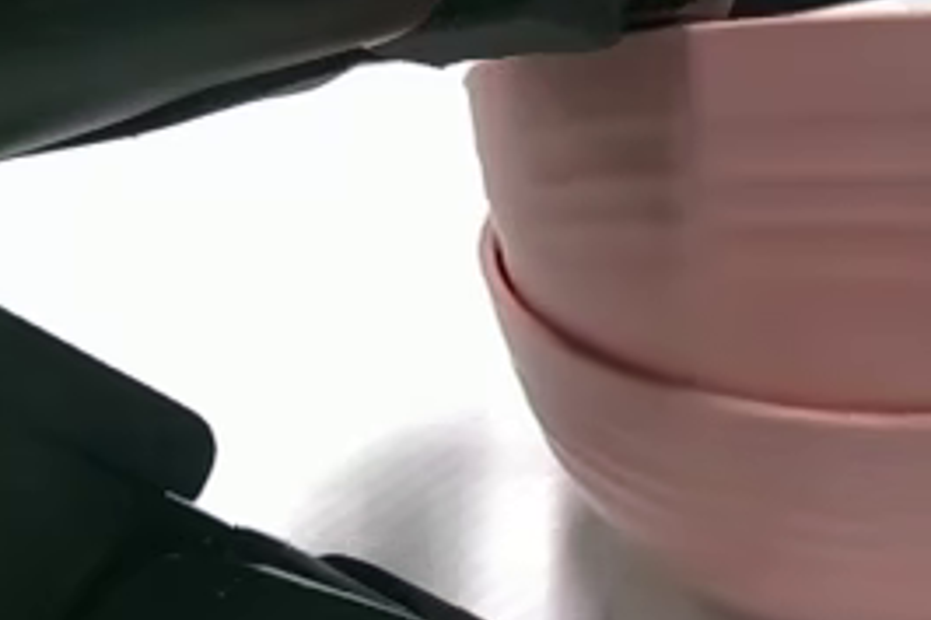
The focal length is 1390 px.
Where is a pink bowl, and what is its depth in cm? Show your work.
Pixel: (915, 208)
Edges: (911, 15), (911, 408)
Size in pixels = 408 - 15 = 393 px
Physical size: about 4.6 cm
Depth = focal length * physical size / size in pixels = 1390 * 4.6 / 393 = 16.3 cm
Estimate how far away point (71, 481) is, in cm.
9.8
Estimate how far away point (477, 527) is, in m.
0.24
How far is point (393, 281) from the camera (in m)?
0.33
